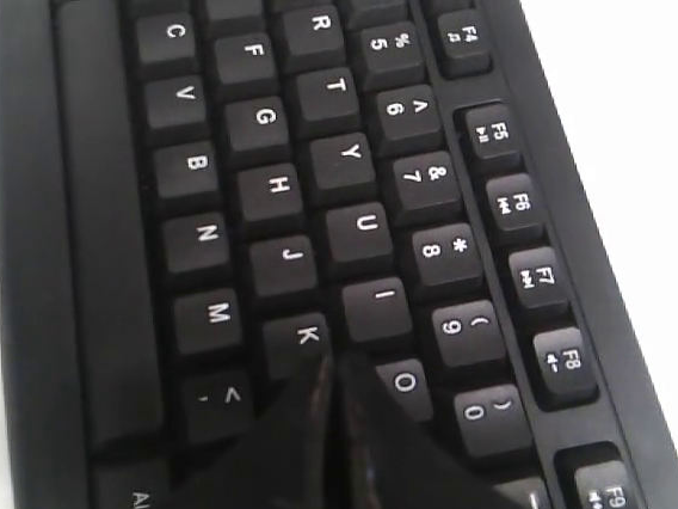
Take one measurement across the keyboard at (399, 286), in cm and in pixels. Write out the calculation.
True size ≈ 14.5 cm
Endpoints: (0, 286), (616, 286)
Size in the image = 616 - 0 = 616 px
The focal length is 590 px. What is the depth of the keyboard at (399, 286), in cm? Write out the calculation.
Depth = focal length · true size / size in the image = 590 · 14.5 / 616 = 13.9 cm
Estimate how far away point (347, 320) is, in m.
0.133
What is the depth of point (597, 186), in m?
0.162
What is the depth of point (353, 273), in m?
0.138
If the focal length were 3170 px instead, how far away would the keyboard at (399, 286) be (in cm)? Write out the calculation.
Depth = focal length · true size / size in the image = 3170 · 14.5 / 616 = 74.6 cm
